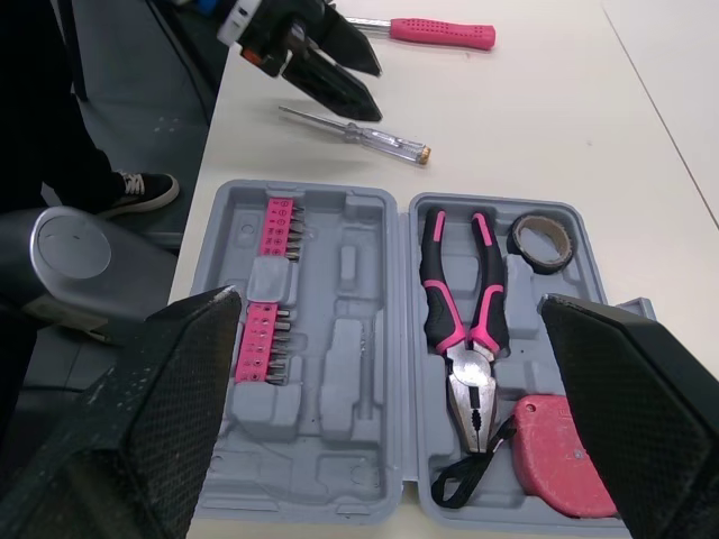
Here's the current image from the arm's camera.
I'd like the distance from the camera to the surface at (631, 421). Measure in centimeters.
Close to 6.9 centimeters.
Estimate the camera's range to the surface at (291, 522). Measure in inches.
It's 7.7 inches away.
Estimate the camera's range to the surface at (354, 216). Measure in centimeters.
The depth is 29.6 centimeters.
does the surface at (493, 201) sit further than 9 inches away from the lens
yes
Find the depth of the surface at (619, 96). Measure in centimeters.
40.0 centimeters, roughly.
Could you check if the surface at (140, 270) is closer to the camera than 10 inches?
no
